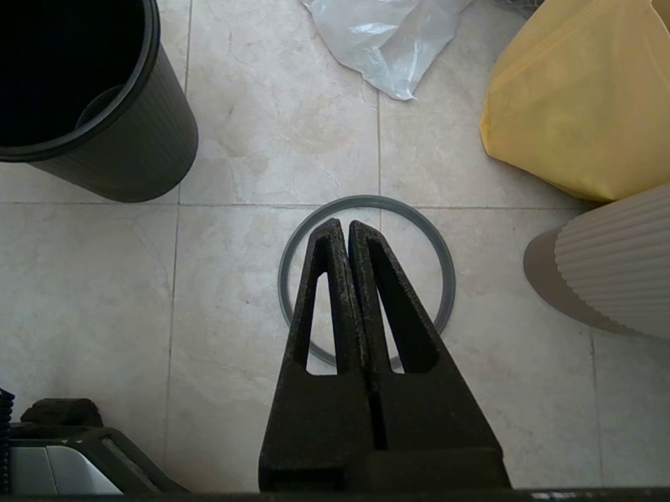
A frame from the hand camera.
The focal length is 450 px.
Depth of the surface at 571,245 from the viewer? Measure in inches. Depth: 22.4 in.
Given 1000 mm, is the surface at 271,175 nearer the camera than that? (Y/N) Y
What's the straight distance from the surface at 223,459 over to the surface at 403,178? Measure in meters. Roughly 0.486 m.
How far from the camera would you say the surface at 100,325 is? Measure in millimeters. That's 638 mm.
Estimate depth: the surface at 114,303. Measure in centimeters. I'd estimate 64.4 cm.
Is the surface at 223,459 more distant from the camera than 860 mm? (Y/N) N
